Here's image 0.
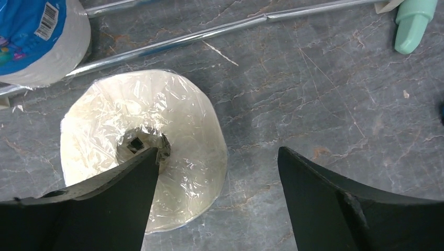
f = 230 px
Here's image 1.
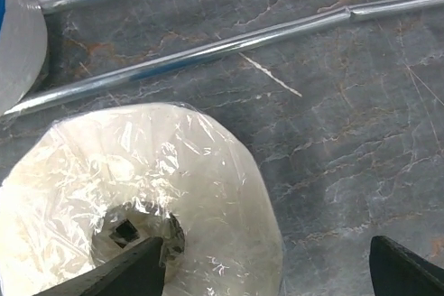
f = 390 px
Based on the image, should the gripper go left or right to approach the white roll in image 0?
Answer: Left.
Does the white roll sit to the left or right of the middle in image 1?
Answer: Left.
